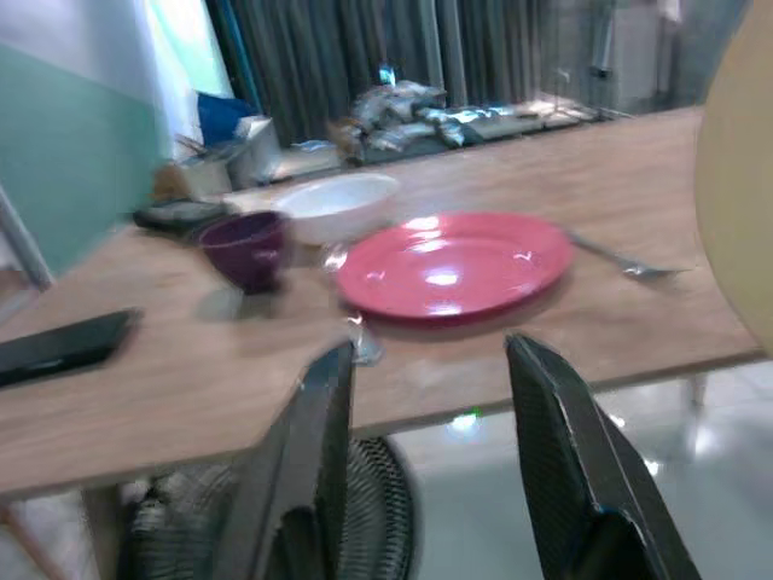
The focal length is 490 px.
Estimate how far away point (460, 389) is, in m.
0.312
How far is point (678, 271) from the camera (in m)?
0.395
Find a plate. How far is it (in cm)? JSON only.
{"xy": [449, 265], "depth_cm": 45.3}
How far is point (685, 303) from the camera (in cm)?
35.5
